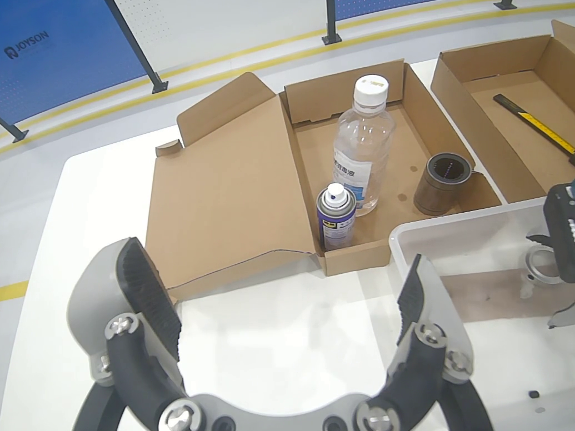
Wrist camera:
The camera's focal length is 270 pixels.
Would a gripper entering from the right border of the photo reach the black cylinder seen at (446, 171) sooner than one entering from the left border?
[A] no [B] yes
B
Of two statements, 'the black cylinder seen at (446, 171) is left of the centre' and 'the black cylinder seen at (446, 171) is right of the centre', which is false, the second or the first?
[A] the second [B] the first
B
